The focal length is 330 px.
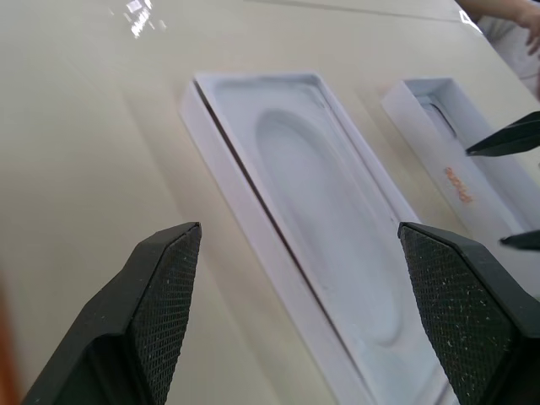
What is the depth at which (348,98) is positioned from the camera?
25.7 cm

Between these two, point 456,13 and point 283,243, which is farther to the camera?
point 456,13

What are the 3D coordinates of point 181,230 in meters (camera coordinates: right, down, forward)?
(-0.024, 0.007, 0.091)

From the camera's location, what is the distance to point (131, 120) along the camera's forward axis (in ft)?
0.498

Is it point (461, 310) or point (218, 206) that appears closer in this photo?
point (461, 310)

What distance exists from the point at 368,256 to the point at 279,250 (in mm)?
66

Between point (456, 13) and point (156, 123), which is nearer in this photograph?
point (156, 123)

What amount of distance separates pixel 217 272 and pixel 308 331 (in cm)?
4.7

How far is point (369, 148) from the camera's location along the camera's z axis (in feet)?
0.725

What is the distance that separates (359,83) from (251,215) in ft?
0.605

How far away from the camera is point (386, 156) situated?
0.245 meters

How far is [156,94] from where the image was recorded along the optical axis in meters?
0.165

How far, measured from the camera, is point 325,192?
193mm

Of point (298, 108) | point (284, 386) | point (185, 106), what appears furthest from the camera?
point (298, 108)

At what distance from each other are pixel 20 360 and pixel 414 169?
10.09 inches

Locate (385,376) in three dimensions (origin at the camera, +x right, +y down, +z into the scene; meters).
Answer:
(0.053, 0.080, 0.152)

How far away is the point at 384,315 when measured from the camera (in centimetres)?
17.0

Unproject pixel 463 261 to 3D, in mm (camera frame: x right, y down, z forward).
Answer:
(42, 12, 71)

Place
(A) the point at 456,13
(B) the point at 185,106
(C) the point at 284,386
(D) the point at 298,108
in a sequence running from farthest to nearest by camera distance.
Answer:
1. (A) the point at 456,13
2. (D) the point at 298,108
3. (B) the point at 185,106
4. (C) the point at 284,386

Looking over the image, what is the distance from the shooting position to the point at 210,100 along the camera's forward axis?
15.6 cm

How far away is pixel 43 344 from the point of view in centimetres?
9.7

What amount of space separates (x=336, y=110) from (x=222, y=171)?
106 mm
